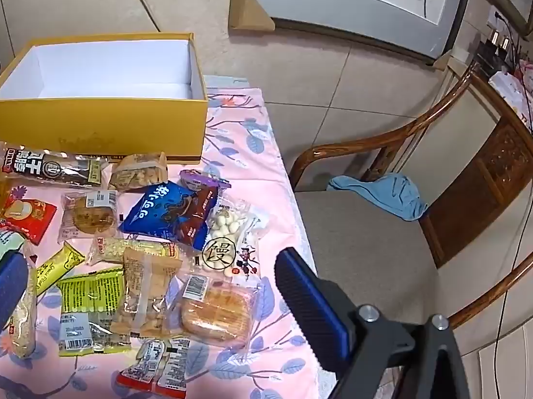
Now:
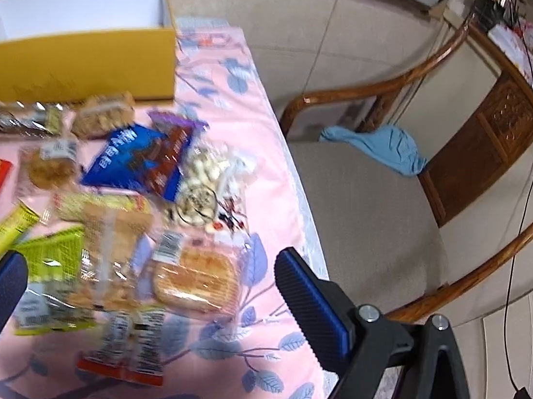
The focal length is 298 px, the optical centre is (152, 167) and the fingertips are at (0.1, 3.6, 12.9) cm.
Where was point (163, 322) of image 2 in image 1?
[189, 347]
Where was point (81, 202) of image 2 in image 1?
[122, 247]
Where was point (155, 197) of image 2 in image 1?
[184, 245]
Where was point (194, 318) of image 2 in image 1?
[213, 345]
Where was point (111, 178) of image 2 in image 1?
[147, 228]
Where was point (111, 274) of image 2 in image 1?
[149, 308]
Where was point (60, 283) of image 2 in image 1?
[103, 313]
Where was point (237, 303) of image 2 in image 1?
[249, 333]
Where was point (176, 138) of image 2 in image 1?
[204, 198]
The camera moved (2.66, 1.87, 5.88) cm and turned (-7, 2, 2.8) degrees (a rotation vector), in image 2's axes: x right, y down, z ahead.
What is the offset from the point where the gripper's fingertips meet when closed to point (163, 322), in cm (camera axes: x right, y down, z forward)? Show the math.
Match in image 1: (189, 347)
Lens distortion: too large to triangulate
Depth ~ 23.6 cm
Right of the camera ~ 1.0 cm
Down from the camera ~ 13.7 cm
Offset = (right, down, depth) - fingertips = (1.0, 13.7, 23.6) - (0.1, 3.6, 12.9) = (0.9, 10.1, 10.7) cm
Between the fingers? no
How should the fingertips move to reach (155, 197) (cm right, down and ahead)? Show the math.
Match in image 1: (184, 245)
Lens distortion: too large to triangulate
Depth ~ 29.9 cm
Right of the camera = (x - centre x) * depth / focal length = (155 - 152) * 29.9 / 298 = 0.3 cm
Down from the camera = (y - centre y) * depth / focal length = (197 - 167) * 29.9 / 298 = 3.0 cm
Offset = (right, down, depth) - fingertips = (0.3, 3.0, 29.9) - (0.1, 3.6, 12.9) = (0.2, -0.6, 17.0) cm
Between the fingers? no
